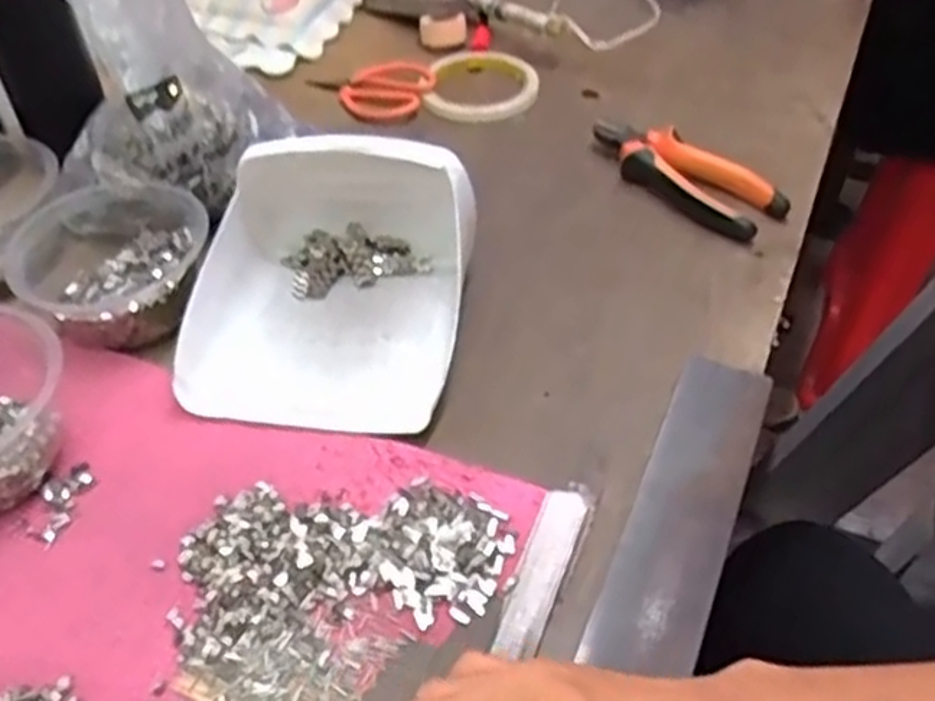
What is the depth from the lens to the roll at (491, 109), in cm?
75.9
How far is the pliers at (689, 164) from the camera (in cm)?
64.4
